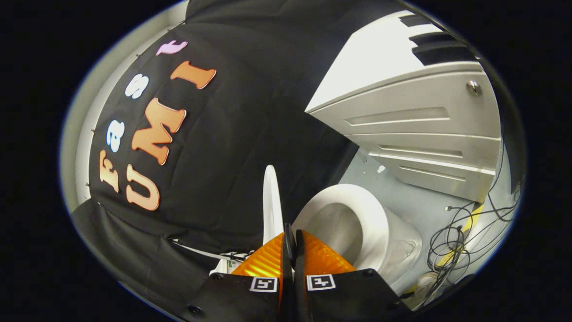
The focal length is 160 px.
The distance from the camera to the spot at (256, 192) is 102.1cm.
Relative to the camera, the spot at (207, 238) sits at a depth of 101.1cm.
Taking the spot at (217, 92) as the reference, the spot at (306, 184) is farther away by 32.1cm.
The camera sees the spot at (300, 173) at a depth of 109.0cm.
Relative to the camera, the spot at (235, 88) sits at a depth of 83.9cm.
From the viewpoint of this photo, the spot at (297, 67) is 89.4cm away.
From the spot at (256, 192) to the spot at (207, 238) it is 62.9cm.
